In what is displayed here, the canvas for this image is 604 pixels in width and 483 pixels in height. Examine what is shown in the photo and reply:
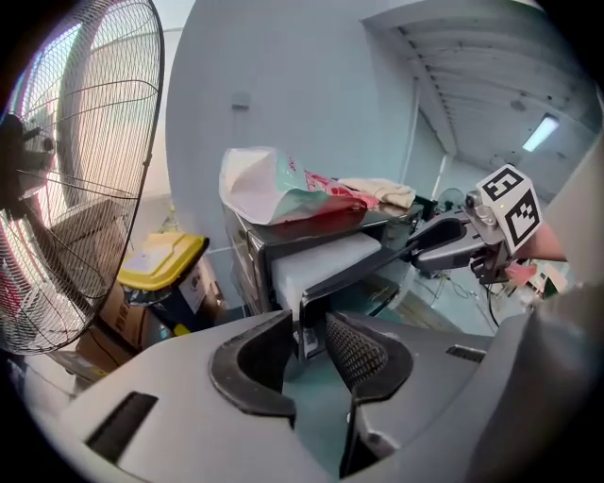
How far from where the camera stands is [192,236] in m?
0.633

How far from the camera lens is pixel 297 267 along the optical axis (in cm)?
14.1

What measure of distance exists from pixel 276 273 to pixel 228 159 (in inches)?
6.96

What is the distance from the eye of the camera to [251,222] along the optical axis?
0.506ft

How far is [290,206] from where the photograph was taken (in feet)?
0.458

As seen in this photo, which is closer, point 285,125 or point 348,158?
point 285,125

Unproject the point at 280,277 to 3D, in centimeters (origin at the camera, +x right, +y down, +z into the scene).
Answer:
(-2.5, 3.7, 14.1)

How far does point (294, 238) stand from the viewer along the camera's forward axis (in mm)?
148

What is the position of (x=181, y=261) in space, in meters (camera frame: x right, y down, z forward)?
(-0.519, 0.087, 0.486)

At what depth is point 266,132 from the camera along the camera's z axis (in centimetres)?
66.4

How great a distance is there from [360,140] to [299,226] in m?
1.293

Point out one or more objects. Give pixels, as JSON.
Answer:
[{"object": "yellow-lidded bin", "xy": [159, 260]}]

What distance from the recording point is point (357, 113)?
876 millimetres

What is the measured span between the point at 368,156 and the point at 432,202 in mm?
1685

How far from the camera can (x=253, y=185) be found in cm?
14.1

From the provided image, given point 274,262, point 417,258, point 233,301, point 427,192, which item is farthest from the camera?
point 427,192

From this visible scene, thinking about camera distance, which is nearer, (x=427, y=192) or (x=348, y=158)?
(x=348, y=158)

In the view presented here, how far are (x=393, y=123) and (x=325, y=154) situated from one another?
1.055 metres
